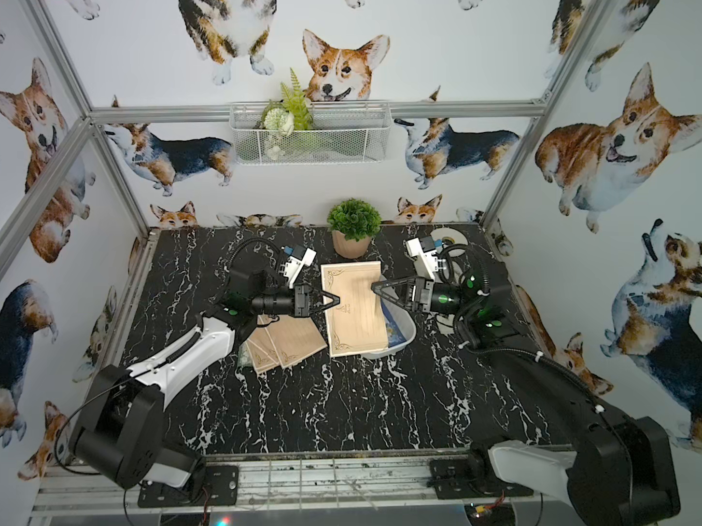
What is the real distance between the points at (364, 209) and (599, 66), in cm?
61.2
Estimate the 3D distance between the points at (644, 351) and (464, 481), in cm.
44.3
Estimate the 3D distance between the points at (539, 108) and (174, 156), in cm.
100.7
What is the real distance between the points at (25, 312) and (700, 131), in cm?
127.2
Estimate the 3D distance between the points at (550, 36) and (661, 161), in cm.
38.5
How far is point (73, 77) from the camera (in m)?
0.85
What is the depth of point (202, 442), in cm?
80.8
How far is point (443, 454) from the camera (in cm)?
80.0
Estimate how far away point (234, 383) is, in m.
0.90
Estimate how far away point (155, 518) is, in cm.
72.0
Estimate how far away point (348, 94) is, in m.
0.93
